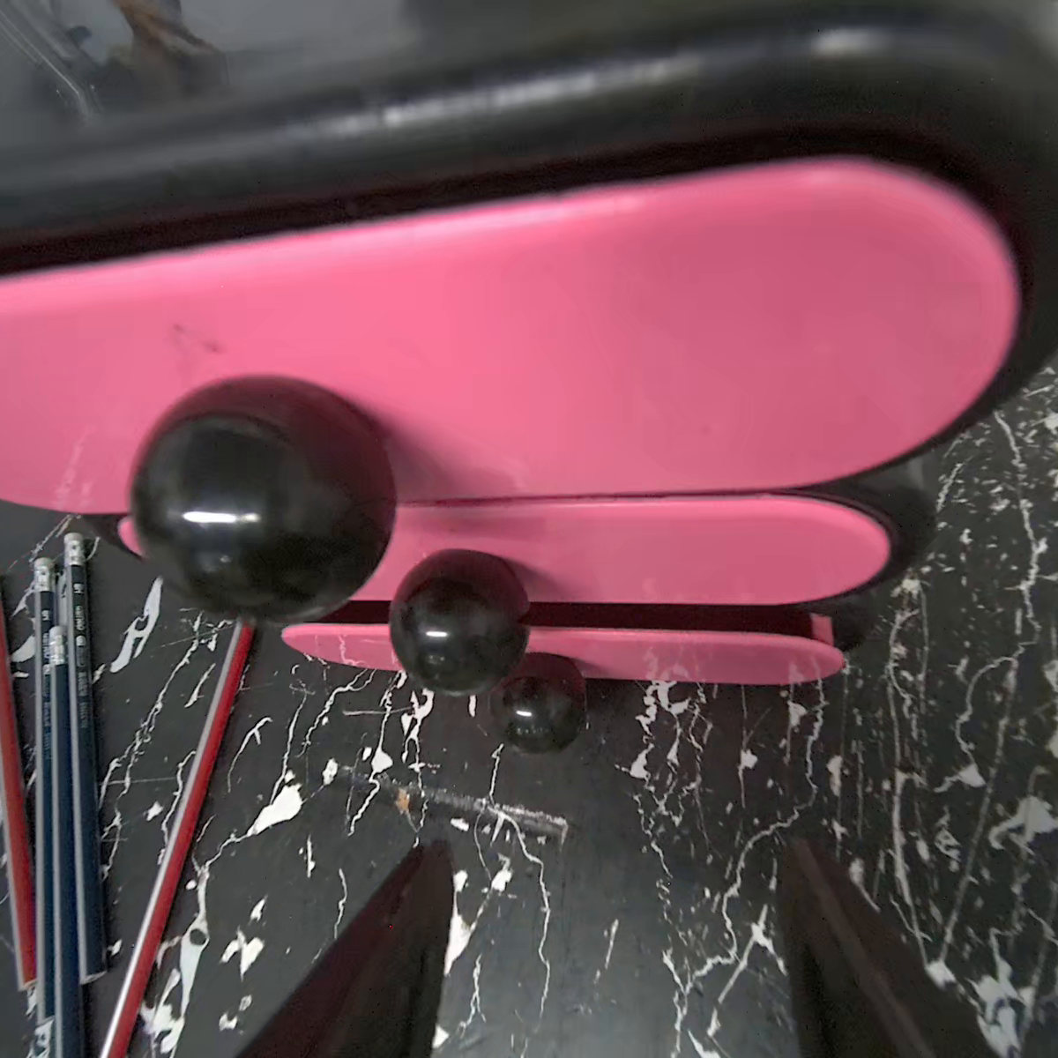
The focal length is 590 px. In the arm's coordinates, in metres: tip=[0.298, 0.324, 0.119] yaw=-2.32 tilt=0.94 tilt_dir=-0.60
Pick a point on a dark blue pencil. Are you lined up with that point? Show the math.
Dark blue pencil: at (86, 828)
Spot straight below the gripper: (687, 864)
Error right in the image ≈ -0.230 m
Error up in the image ≈ 0.008 m
Image right, in the arm's axes = (cos(yaw), sin(yaw)) = (cos(-2.32), sin(-2.32)) = (-0.681, -0.732)
Image up, in the arm's axes = (-sin(yaw), cos(yaw)) = (0.732, -0.681)
Move = error right × image right + error up × image up = -0.230 × (-0.681, -0.732) + 0.008 × (0.732, -0.681) = (0.162, 0.163) m
Goal = tip + move = (0.298, 0.324) + (0.162, 0.163) = (0.460, 0.487) m
Distance to move = √(0.162² + 0.163²) = 0.230 m
Lined up (within 0.02 m)? 0.230 ≥ 0.02, so no
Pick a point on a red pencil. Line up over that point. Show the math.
Red pencil: at (215, 718)
Spot straight below the gripper: (687, 864)
Error right in the image ≈ -0.184 m
Error up in the image ≈ 0.046 m
Image right, in the arm's axes = (cos(yaw), sin(yaw)) = (cos(-2.32), sin(-2.32)) = (-0.681, -0.732)
Image up, in the arm's axes = (-sin(yaw), cos(yaw)) = (0.732, -0.681)
Move = error right × image right + error up × image up = -0.184 × (-0.681, -0.732) + 0.046 × (0.732, -0.681) = (0.159, 0.103) m
Goal = tip + move = (0.298, 0.324) + (0.159, 0.103) = (0.457, 0.427) m
Distance to move = √(0.159² + 0.103²) = 0.189 m
Lined up already (within 0.02 m)? 0.189 ≥ 0.02, so no
